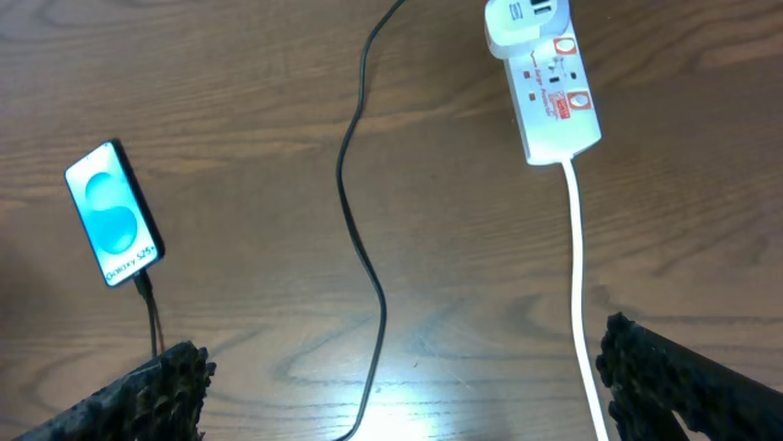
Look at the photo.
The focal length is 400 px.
Before grasping the socket at (553, 80), what lateral and vertical alignment move is needed? No need to be exact. Right: 0.15 metres, then up: 0.04 metres
Are the gripper and the charger at (350, 221) aligned to within 0.05 metres? True or false? False
How much reach is still needed along the approach axis to get level with the charger at (350, 221)? No need to be exact. 0.29 metres
Distance the end effector must still advance to come level with the socket at (553, 80)? No need to be exact. 0.31 metres
